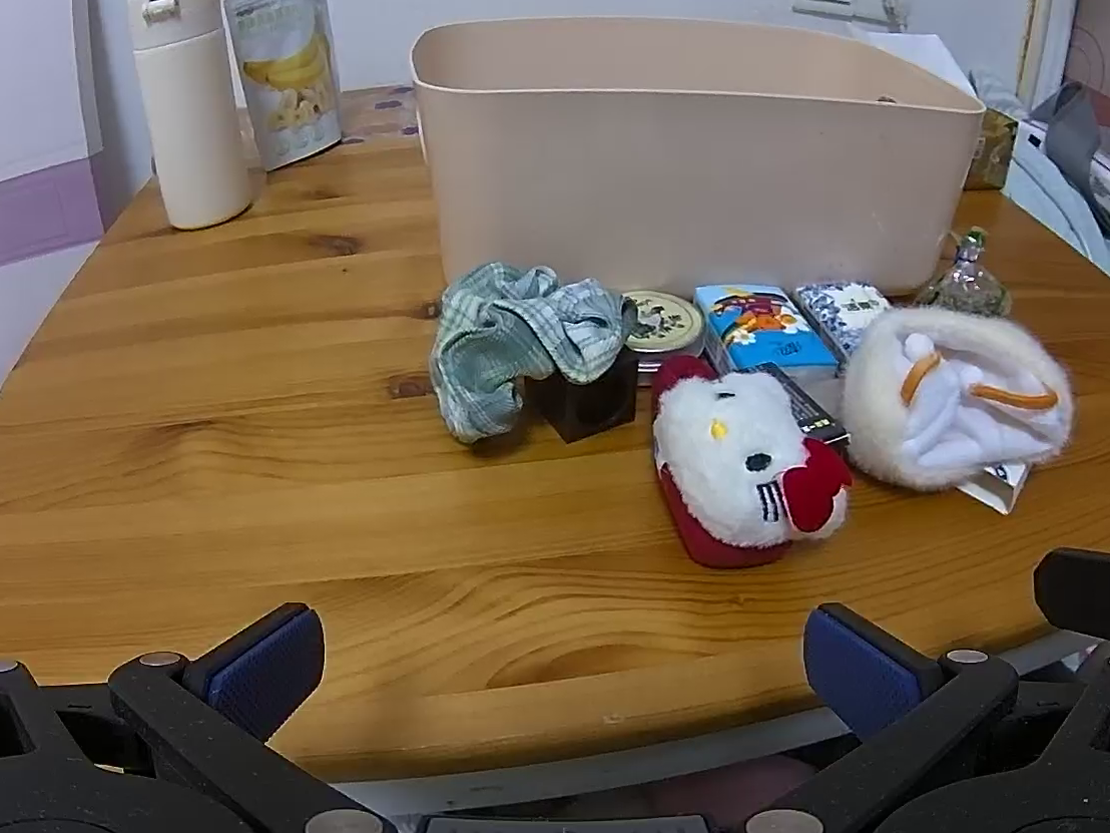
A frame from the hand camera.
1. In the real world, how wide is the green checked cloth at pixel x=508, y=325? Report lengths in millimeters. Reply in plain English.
In reality, the green checked cloth at pixel x=508, y=325 is 75mm wide.
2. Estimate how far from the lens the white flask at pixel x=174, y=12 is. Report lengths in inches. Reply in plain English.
From where the picture was taken, the white flask at pixel x=174, y=12 is about 14.3in away.
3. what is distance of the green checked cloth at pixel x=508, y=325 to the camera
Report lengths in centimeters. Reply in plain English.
Seen from the camera, the green checked cloth at pixel x=508, y=325 lies at a depth of 25.6cm.
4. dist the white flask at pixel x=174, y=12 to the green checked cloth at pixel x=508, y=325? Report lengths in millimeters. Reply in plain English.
distance from the white flask at pixel x=174, y=12 to the green checked cloth at pixel x=508, y=325 is roughly 332mm
